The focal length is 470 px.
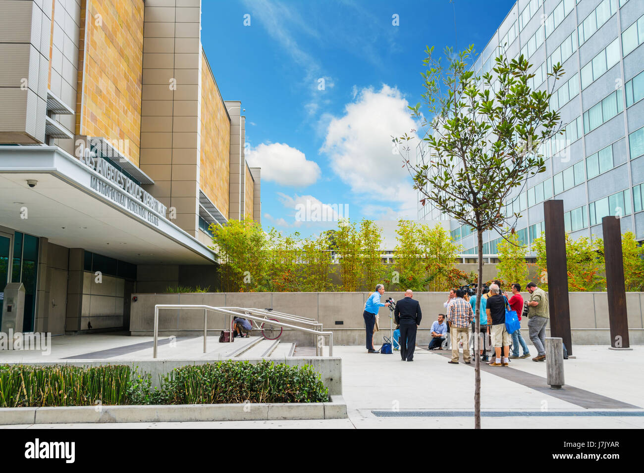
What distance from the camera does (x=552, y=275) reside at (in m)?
12.2

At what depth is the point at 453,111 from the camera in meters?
5.07

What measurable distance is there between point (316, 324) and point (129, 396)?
19.4 ft

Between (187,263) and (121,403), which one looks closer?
(121,403)

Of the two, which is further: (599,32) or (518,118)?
(599,32)

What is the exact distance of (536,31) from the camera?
40.0 meters

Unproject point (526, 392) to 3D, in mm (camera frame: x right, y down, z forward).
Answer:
(3280, 2503, 7562)

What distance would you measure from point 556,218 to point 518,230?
3304 cm

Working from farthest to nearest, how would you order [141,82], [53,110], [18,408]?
[141,82], [53,110], [18,408]

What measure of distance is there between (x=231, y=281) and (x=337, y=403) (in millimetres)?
17904

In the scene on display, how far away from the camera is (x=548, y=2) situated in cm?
3850

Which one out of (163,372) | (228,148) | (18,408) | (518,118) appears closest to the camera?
(518,118)

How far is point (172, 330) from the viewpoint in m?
16.5

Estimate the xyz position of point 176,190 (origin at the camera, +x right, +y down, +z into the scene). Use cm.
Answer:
(-719, -226, 2327)

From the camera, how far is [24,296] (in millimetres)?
12359

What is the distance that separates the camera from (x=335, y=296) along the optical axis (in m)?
17.0

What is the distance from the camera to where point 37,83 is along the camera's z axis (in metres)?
9.37

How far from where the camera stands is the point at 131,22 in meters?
21.4

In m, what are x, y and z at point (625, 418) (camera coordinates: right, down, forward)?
(3.79, 2.27, 5.89)

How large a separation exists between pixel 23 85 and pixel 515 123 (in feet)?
29.4

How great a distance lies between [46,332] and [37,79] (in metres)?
10.4

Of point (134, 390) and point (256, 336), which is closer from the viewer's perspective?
point (134, 390)

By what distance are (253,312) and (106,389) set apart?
5729mm
